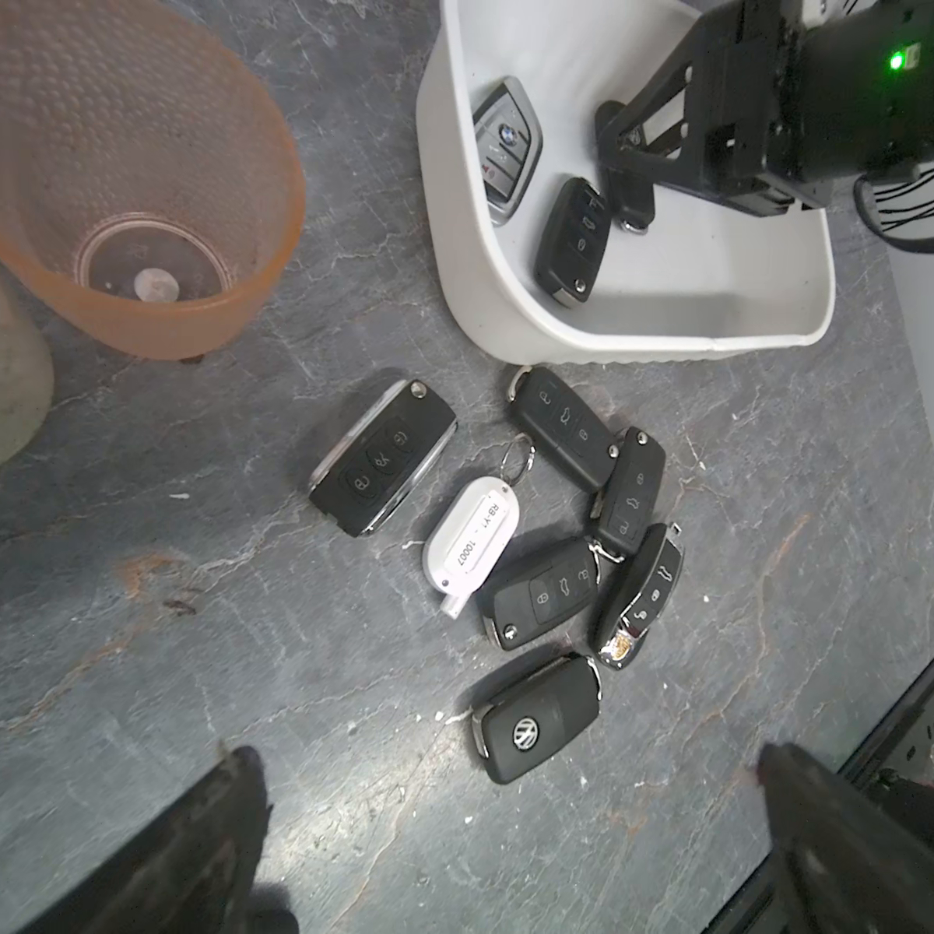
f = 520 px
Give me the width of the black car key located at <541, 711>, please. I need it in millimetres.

About 35mm, judging by the image.

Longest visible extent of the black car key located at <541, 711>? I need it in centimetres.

That's around 6.5cm.

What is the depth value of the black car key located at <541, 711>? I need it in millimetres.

Somewhere near 234mm.

